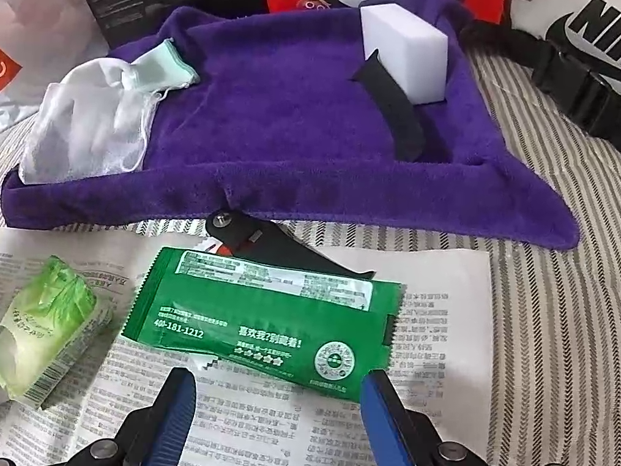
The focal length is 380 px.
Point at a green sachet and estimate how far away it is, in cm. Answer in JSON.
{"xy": [265, 318], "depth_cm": 17.0}
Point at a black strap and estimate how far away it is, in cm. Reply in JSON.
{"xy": [393, 110], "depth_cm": 21.2}
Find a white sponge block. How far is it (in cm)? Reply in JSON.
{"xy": [405, 49], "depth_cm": 18.9}
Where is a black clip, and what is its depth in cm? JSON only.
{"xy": [265, 239], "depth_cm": 19.3}
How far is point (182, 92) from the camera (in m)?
0.287
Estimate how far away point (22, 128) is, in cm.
37.5
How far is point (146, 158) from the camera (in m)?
0.251
